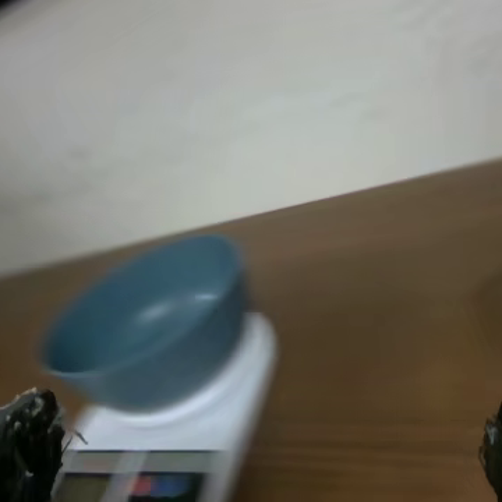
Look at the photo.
The left/right gap between the gripper fingers and the bowl seen at (168, 350) measures 7.2 centimeters left.
Only counting the approach direction, the bowl seen at (168, 350) is forward of the fingertip plane by 16.1 centimeters.
